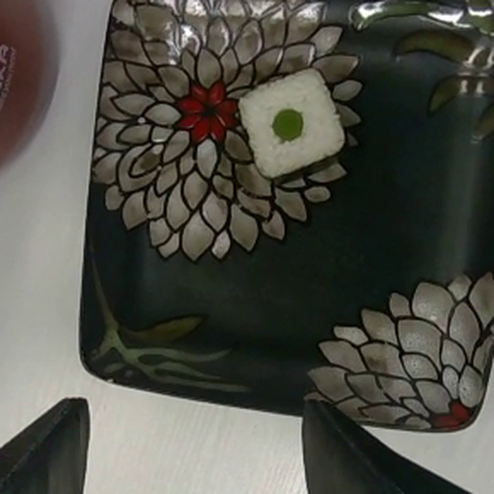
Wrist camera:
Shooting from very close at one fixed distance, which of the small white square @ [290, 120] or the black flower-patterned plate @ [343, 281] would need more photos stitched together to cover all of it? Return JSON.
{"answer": "the black flower-patterned plate"}
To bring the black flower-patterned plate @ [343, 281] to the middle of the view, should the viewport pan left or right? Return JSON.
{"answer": "right"}
